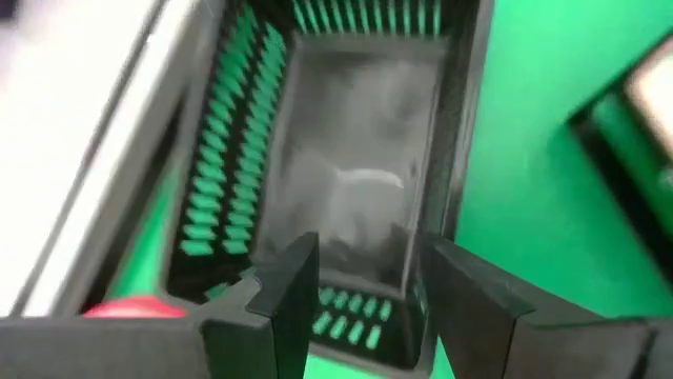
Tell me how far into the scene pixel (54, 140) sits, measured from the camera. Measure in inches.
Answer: Roughly 9.5 in from the viewpoint.
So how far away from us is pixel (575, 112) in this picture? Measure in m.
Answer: 0.145 m from the camera.
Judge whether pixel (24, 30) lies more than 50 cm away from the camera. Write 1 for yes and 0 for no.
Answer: 0
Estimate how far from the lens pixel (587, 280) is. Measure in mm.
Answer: About 139 mm.
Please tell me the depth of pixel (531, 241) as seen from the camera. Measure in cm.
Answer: Roughly 14.6 cm.
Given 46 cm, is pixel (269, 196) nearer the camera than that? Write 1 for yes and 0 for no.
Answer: 1
